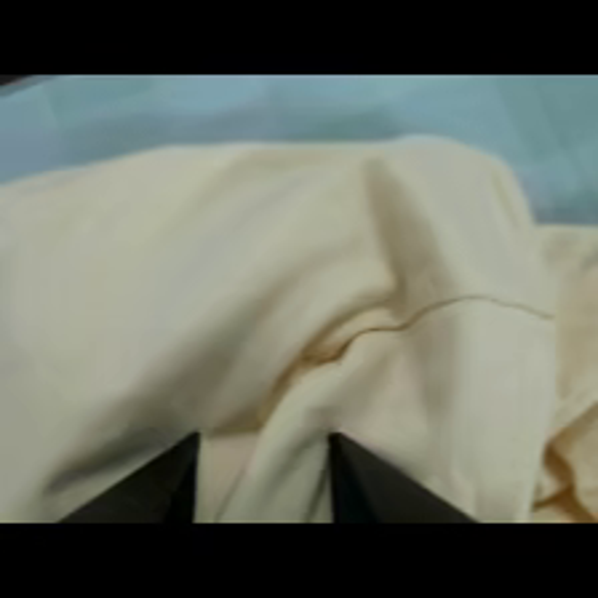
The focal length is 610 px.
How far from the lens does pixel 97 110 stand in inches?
10.51

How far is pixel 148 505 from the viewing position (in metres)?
0.139

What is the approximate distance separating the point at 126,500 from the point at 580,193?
0.201 metres

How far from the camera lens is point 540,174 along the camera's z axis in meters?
0.235

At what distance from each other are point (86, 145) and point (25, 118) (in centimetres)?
3.1

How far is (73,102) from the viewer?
10.58 inches

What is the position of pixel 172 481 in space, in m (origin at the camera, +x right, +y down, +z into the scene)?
(-0.022, 0.038, 0.156)

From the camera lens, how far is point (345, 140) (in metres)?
0.251

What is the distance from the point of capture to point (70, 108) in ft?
0.880

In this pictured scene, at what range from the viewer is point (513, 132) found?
0.239 m

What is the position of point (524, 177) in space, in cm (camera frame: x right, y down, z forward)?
(10.2, -6.0, 23.7)

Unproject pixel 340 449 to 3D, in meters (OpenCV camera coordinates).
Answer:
(0.024, 0.036, 0.185)

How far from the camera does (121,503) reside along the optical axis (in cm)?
13.9

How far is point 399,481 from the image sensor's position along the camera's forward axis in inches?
6.04
